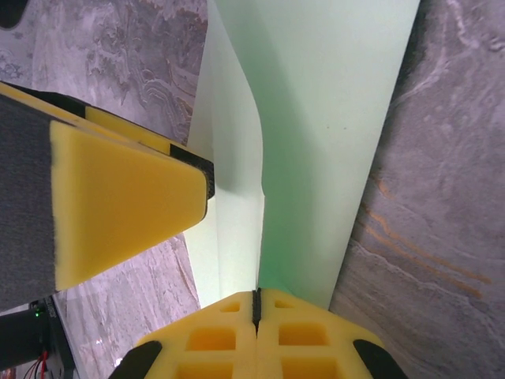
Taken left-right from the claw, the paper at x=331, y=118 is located 0.02 m to the right.
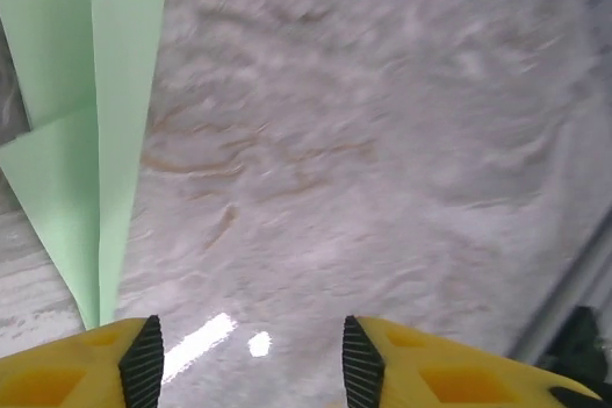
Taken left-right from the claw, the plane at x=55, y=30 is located 0.08 m to the left.
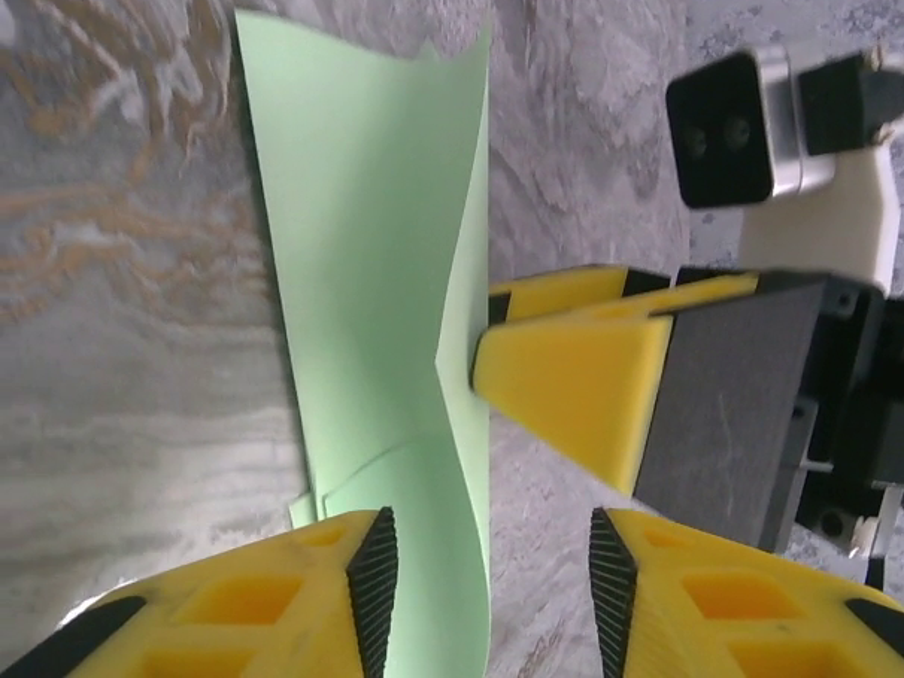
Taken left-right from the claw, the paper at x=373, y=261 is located 0.03 m to the left.
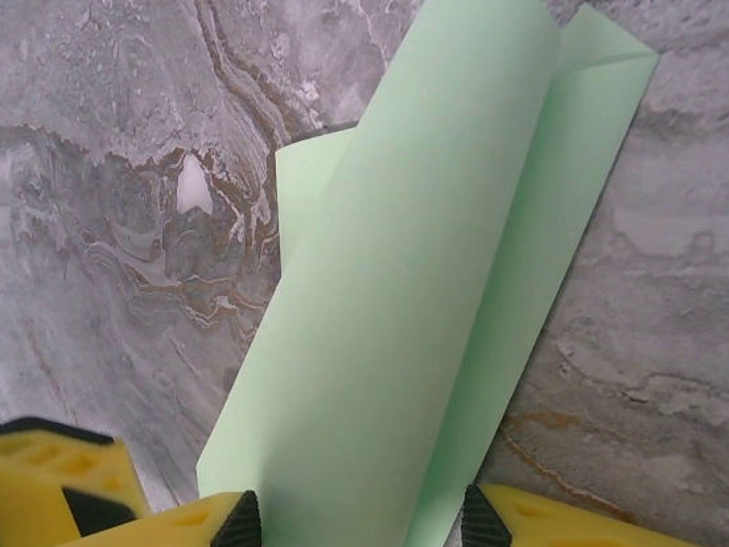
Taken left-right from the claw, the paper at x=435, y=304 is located 0.01 m to the right.
